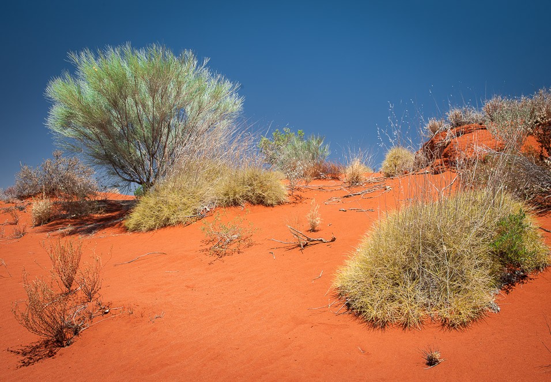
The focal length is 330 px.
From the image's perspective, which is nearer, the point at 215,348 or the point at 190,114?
the point at 215,348

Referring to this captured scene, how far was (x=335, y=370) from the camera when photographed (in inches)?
105

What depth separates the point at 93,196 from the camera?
43.5 ft

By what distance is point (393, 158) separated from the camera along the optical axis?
12.2 m

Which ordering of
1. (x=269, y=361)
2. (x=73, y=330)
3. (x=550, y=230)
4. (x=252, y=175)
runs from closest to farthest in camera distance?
(x=269, y=361) < (x=73, y=330) < (x=550, y=230) < (x=252, y=175)

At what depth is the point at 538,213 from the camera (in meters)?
5.14

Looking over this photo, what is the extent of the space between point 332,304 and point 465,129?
23.9 feet

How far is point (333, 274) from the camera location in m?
4.26

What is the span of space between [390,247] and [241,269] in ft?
8.68

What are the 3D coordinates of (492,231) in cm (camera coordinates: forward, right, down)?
(351, 231, 43)

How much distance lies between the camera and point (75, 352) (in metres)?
3.25

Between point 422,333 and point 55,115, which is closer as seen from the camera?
point 422,333

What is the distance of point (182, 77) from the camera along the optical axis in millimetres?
10195

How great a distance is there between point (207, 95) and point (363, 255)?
9311 mm

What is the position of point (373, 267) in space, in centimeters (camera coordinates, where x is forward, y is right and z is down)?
(342, 101, 79)

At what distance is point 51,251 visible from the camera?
4.27m

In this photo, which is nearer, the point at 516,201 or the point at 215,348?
the point at 215,348

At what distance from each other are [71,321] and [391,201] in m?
6.36

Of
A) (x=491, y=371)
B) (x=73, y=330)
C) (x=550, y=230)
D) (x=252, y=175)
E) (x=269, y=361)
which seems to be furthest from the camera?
(x=252, y=175)

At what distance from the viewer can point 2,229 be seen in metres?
10.6

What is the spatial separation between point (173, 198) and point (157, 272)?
3640 millimetres

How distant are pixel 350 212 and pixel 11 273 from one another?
22.4ft

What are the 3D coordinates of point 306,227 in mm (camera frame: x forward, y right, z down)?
(6793, 648, 755)
